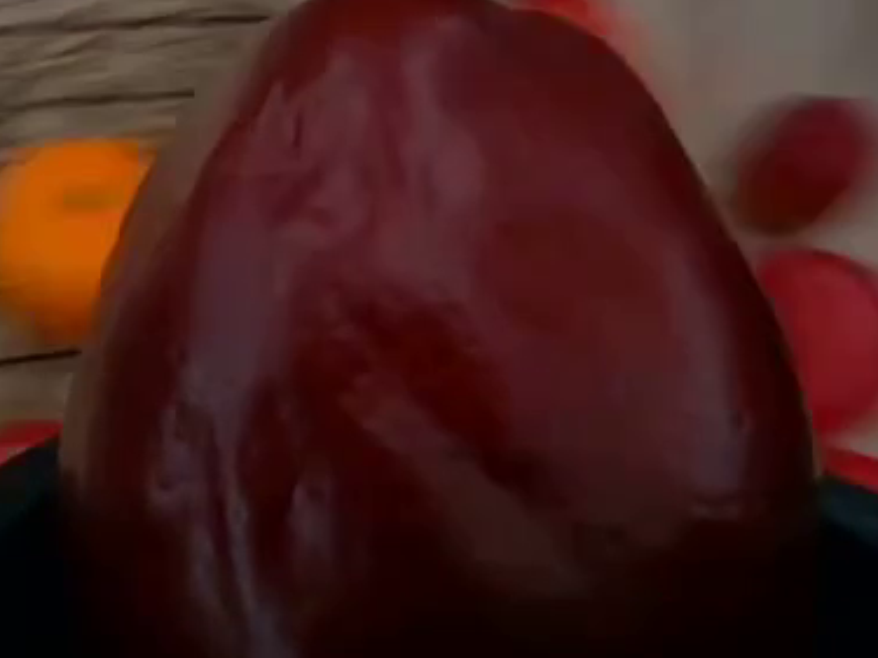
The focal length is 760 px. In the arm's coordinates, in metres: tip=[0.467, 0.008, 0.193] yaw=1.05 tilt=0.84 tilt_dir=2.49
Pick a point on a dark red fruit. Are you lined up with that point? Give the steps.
Dark red fruit: pixel (431, 354)
Going straight down, the gripper lands at: (400, 446)
Gap right in the image ≈ -0.009 m (measured parallel to the ground, though from here the point appears right of the landing spot)
Gap up in the image ≈ -0.009 m (measured parallel to the ground, though from here the point appears above the landing spot)
Image right, in the arm's axes = (cos(yaw), sin(yaw)) = (cos(1.05), sin(1.05)) = (0.498, 0.867)
Image up, in the arm's axes = (-sin(yaw), cos(yaw)) = (-0.867, 0.498)
Move = gap right × image right + gap up × image up = -0.009 × (0.498, 0.867) + (-0.009) × (-0.867, 0.498) = (0.003, -0.012) m
Goal = tip + move = (0.467, 0.008) + (0.003, -0.012) = (0.470, -0.004) m
Distance to move = √(0.003² + (-0.012)²) = 0.012 m
Lined up (within 0.02 m)? 0.012 < 0.02, so yes
